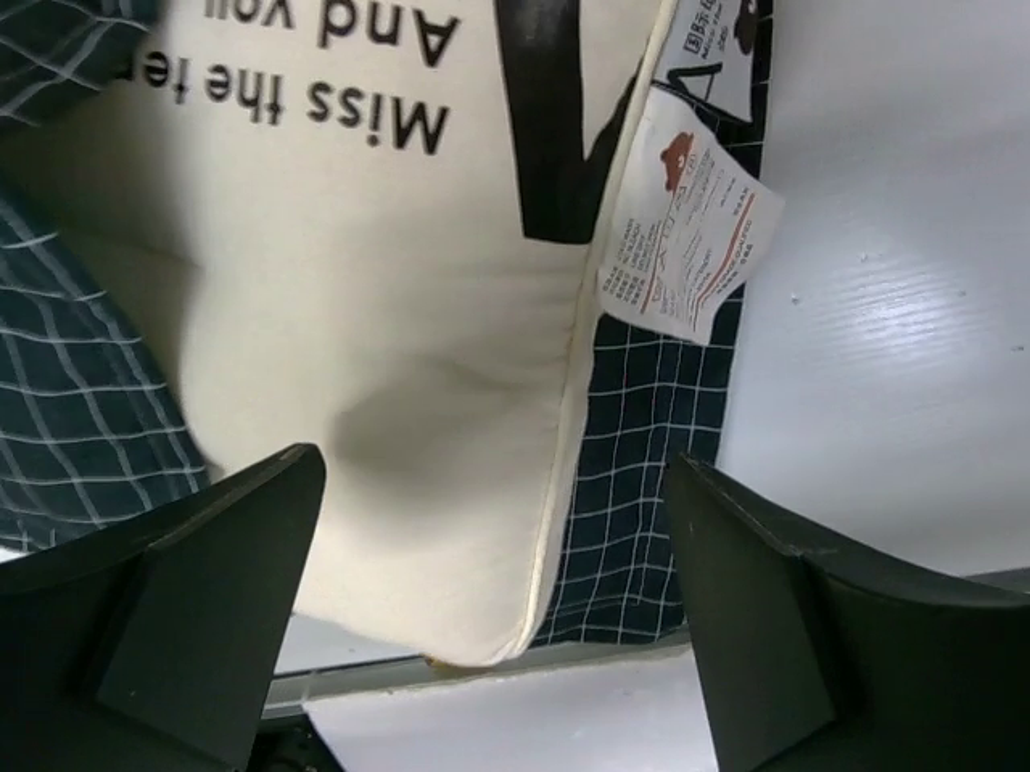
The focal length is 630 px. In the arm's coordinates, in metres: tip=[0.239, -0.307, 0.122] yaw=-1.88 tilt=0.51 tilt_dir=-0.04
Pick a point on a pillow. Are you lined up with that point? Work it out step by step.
Pillow: at (333, 200)
Where the gripper would land: (500, 434)
Offset right in the image ≈ -0.038 m
Offset up in the image ≈ 0.057 m
Image right, in the arm's axes = (cos(yaw), sin(yaw)) = (cos(-1.88), sin(-1.88)) = (-0.304, -0.953)
Image up, in the arm's axes = (-sin(yaw), cos(yaw)) = (0.953, -0.304)
Move = offset right * image right + offset up * image up = -0.038 * (-0.304, -0.953) + 0.057 * (0.953, -0.304) = (0.066, 0.019) m
Target = tip + move = (0.239, -0.307) + (0.066, 0.019) = (0.305, -0.288) m
Length of the move = sqrt(0.066^2 + 0.019^2) = 0.069 m
Lined up (within 0.02 m)? 0.069 >= 0.02, so no
